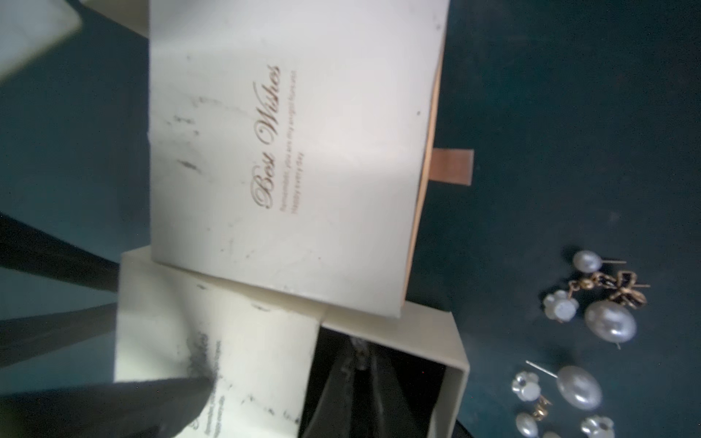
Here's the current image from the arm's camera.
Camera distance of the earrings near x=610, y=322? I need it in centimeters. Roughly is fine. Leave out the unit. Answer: 9
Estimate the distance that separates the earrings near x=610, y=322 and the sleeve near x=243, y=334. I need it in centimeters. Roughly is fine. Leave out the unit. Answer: 14
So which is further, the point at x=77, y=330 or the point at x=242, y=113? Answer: point at x=77, y=330
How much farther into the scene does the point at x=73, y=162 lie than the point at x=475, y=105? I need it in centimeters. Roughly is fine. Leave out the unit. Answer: 4
